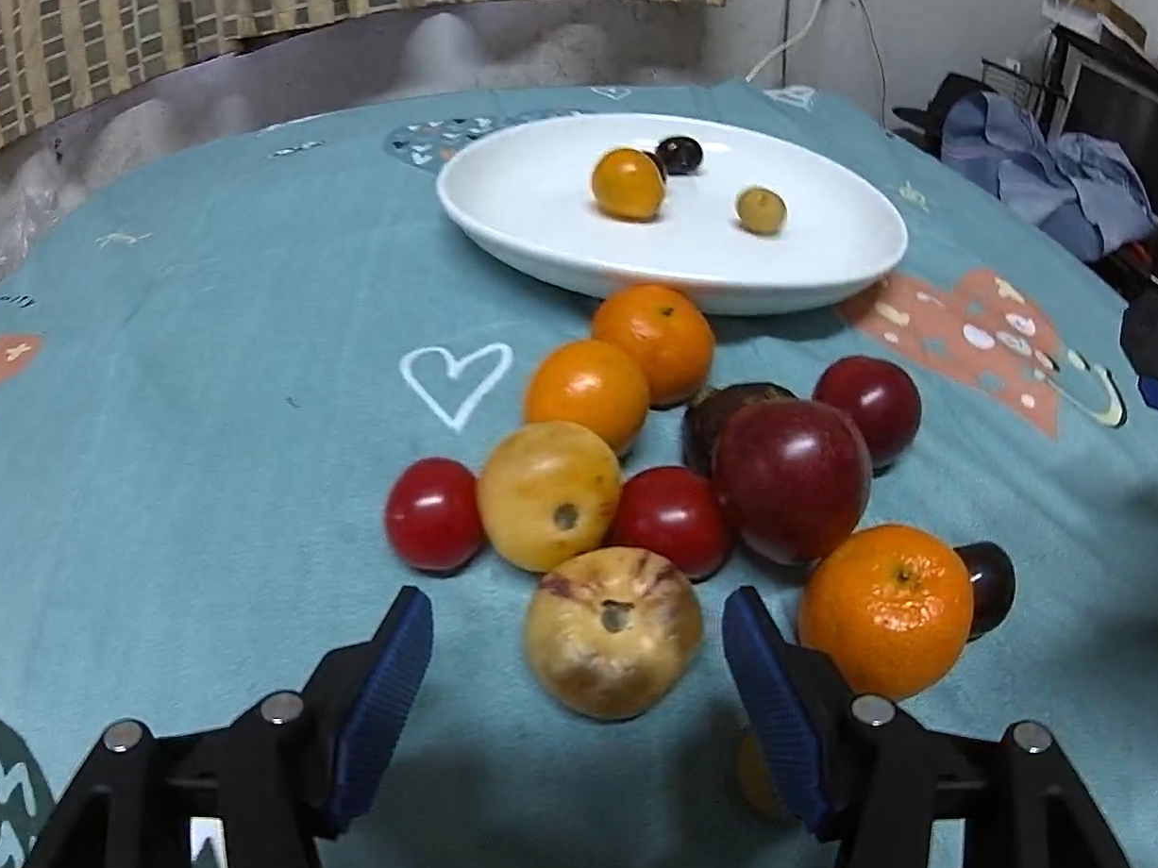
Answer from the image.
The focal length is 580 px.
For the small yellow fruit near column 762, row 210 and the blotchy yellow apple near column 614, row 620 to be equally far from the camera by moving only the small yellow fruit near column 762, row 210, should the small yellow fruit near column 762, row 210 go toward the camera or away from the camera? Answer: toward the camera
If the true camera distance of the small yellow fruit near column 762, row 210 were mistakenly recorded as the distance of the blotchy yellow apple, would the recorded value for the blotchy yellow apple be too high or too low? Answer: too high
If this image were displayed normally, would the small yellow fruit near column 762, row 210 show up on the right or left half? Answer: right
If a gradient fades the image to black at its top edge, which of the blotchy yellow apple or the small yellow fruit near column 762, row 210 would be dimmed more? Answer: the small yellow fruit
